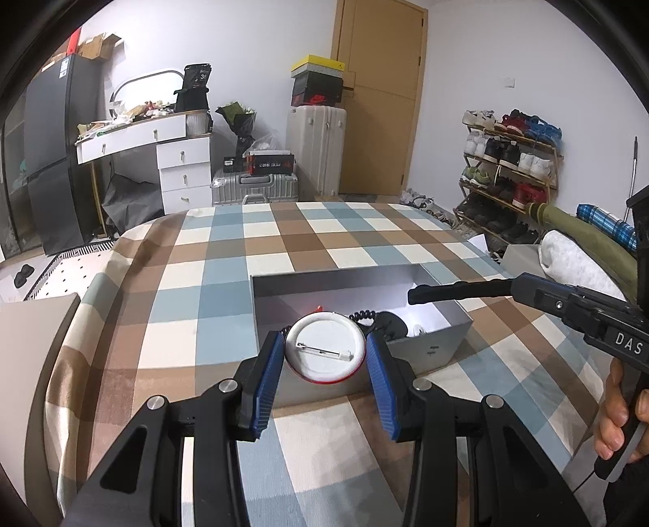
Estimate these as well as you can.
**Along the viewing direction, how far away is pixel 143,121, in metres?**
0.942 m

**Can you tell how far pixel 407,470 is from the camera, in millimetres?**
140 mm

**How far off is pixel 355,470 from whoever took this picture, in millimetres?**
141 mm

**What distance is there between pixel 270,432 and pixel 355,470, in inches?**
2.8 in

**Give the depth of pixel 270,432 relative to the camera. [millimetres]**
161 mm

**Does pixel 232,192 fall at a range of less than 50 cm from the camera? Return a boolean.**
false

